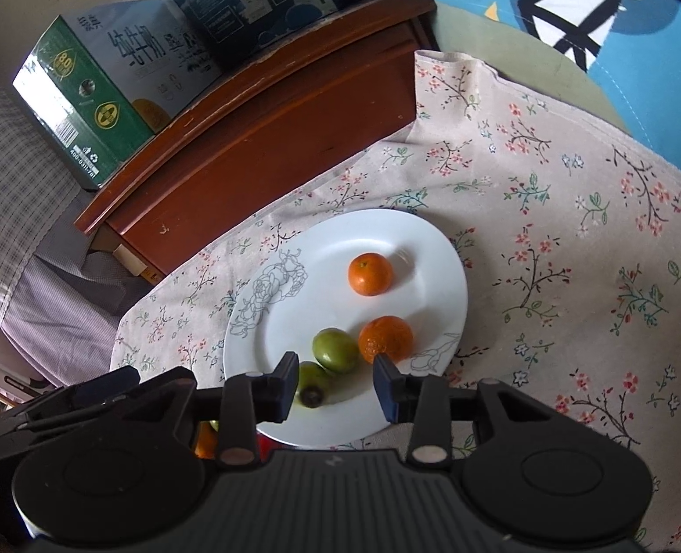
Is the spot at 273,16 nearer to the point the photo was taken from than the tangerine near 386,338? nope
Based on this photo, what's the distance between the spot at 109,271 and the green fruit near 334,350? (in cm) 54.9 centimeters
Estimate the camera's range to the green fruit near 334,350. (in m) 0.206 meters
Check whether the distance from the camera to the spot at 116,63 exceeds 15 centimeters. yep
